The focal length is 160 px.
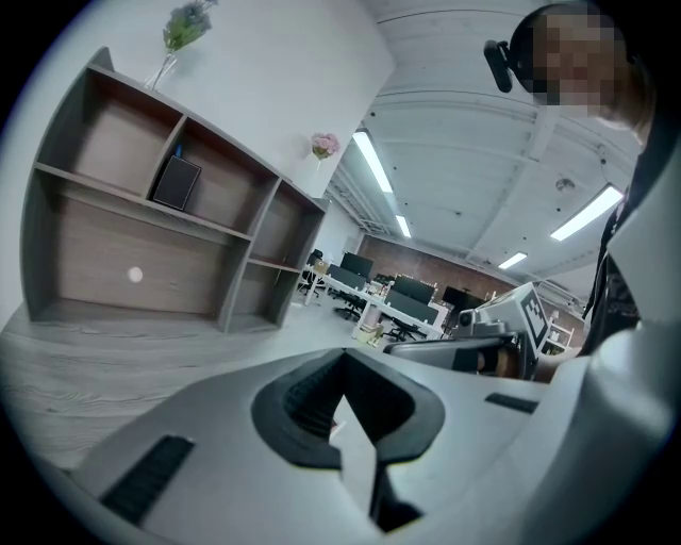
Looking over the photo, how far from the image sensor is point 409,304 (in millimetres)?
2087

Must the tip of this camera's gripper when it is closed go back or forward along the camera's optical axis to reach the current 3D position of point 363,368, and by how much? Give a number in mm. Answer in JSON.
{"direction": "back", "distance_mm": 26}

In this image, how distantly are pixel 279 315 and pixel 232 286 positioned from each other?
0.26 m

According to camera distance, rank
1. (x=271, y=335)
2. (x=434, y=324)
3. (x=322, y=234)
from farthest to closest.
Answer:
(x=322, y=234)
(x=434, y=324)
(x=271, y=335)

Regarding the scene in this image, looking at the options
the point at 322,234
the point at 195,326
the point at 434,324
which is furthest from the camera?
the point at 322,234

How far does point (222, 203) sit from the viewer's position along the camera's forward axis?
0.41m

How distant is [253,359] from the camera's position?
0.41 meters

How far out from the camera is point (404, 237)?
432.6 cm

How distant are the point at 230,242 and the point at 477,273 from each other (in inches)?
192.87

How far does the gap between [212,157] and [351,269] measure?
2.46 m

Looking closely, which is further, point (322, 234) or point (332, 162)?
point (322, 234)

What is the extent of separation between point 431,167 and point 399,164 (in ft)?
1.50

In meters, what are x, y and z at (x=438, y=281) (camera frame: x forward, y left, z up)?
(3.813, -2.578, -0.211)

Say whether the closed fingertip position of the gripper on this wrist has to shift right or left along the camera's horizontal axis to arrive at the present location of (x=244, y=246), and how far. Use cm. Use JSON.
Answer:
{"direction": "left", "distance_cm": 29.5}

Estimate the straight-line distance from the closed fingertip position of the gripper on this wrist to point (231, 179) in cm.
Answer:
56.8

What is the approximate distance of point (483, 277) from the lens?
10.947 ft

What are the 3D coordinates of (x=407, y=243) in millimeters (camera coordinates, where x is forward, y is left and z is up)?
(4271, -1873, 849)

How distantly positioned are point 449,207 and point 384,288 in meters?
1.84

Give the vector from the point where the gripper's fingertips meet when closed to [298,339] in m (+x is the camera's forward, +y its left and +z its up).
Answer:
(0.520, 0.181, -0.220)

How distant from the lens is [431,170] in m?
1.82

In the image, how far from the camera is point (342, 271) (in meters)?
2.70

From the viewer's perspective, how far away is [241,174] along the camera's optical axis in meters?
0.41

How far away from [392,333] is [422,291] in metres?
1.43

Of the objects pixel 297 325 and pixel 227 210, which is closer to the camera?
pixel 227 210

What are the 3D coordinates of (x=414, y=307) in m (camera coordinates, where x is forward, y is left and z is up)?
(2.048, -1.010, -0.458)

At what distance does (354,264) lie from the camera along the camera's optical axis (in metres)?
2.70

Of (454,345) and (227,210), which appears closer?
(454,345)
